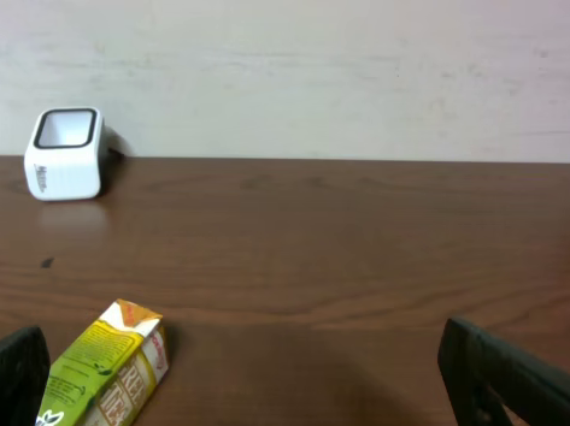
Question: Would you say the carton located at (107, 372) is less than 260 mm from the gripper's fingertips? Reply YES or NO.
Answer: YES

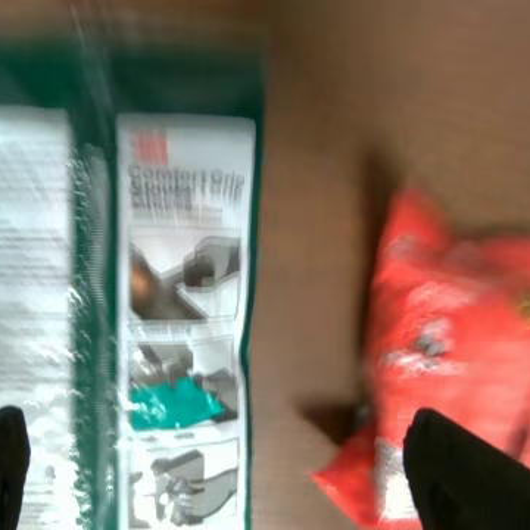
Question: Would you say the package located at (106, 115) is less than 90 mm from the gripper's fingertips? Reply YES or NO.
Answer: NO

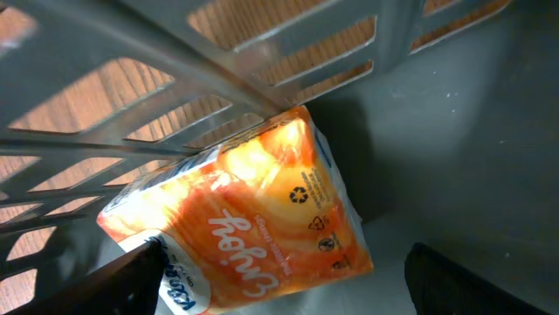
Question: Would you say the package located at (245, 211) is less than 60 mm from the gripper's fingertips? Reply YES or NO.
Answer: YES

